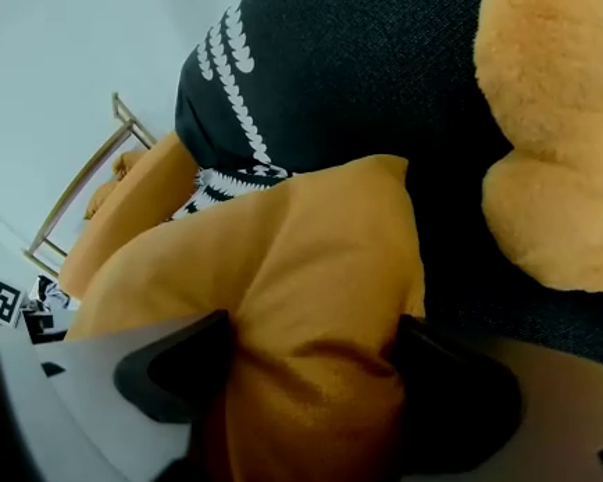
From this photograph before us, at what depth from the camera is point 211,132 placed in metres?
0.398

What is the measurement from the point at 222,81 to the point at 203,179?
27.2 centimetres

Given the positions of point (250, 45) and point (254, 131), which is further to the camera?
point (254, 131)

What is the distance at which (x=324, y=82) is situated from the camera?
0.587ft

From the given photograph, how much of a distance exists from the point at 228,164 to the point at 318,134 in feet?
0.939

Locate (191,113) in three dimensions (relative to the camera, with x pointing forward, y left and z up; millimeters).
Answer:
(395, 257, 285)

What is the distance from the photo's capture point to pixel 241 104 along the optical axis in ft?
0.940

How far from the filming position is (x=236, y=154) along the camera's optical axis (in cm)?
40.0

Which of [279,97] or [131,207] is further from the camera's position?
[131,207]

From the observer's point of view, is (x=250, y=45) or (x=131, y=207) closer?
(x=250, y=45)

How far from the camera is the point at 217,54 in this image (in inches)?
9.51

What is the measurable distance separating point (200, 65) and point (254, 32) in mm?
178

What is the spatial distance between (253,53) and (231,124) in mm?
153

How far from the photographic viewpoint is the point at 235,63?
0.759 ft

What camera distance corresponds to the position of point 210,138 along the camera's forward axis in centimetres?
41.3

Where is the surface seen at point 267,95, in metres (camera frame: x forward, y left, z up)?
(0.239, 0.048, 0.194)

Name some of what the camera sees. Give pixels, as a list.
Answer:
- flower-shaped orange plush cushion [589, 146]

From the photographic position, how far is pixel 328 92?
184 mm
